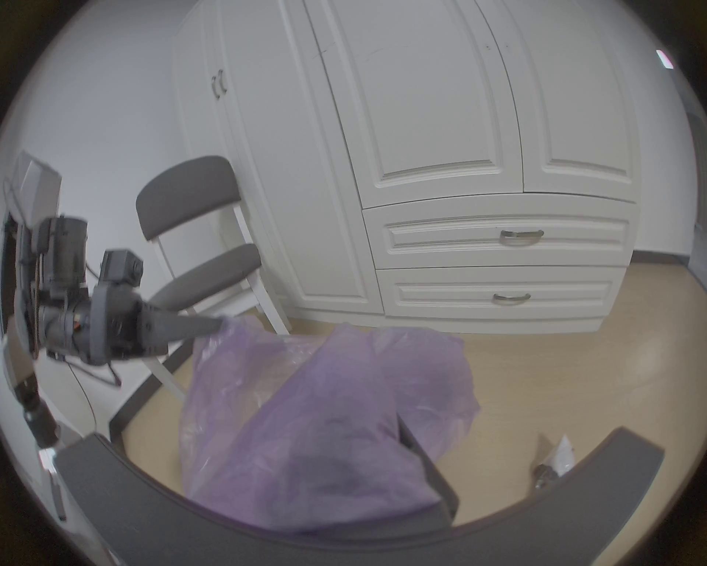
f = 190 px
the point at (x=505, y=143) depth ... 28 centimeters
the point at (x=213, y=166) observed depth ... 50 centimeters
the point at (x=390, y=188) camera distance ... 44 centimeters
range the point at (x=505, y=143) to the point at (x=213, y=166) ... 84 centimeters
3D distance between the point at (x=211, y=185) and the point at (x=359, y=239) ... 55 centimeters
camera-to-point at (x=211, y=185) distance ... 51 centimeters
